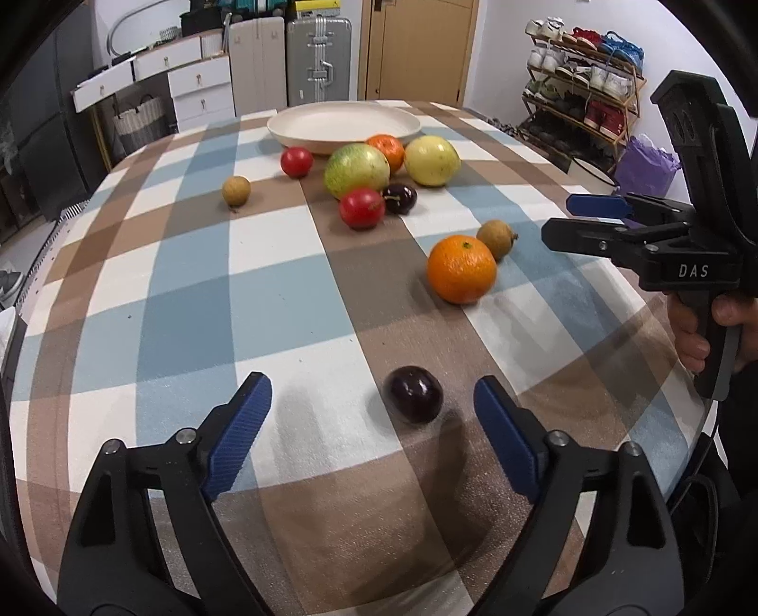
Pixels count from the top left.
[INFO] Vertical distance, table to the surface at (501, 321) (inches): 0.0
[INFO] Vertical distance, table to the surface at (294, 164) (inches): 0.7
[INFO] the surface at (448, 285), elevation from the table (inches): 0.8
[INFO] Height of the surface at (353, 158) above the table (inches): 1.7
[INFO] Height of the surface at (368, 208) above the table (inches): 0.8
